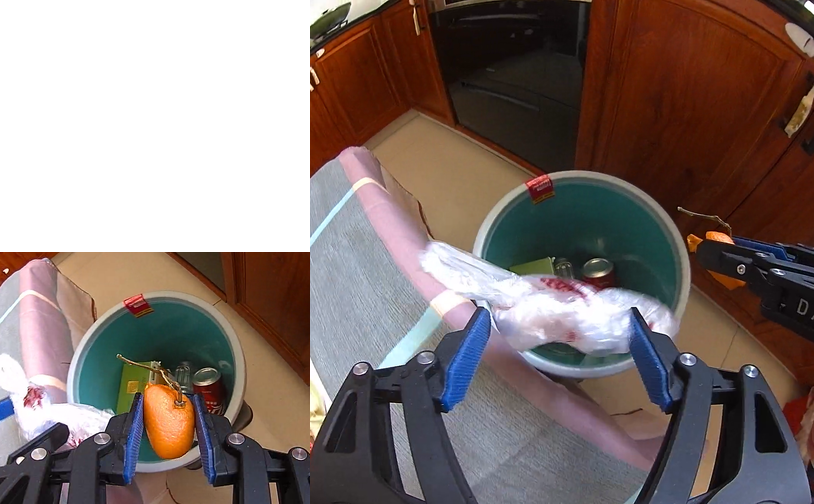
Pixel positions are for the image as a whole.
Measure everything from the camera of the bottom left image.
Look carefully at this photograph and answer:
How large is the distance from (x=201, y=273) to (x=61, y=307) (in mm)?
485

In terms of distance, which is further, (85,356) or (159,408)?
(85,356)

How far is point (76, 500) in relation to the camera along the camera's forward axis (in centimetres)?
5.3

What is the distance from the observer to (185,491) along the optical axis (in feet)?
1.900

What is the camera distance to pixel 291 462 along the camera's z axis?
63 millimetres

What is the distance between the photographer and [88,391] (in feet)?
1.015

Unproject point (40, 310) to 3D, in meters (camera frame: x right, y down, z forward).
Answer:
(-0.205, -0.111, 0.321)

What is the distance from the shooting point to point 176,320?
0.307 m

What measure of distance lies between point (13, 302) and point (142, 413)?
1.274 feet

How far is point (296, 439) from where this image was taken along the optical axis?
0.504 meters

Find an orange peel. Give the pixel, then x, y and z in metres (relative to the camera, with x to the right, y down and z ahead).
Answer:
[168,424], at (0.007, 0.024, 0.108)

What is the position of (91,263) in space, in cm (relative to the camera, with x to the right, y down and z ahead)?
(-38.5, -65.7, 107.1)

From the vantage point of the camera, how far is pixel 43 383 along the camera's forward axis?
24.1cm

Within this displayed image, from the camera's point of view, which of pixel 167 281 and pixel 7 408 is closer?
pixel 7 408

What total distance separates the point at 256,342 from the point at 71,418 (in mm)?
639

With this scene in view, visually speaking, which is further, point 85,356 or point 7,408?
point 85,356

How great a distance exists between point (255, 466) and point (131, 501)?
227 mm

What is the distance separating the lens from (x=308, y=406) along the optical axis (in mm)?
512
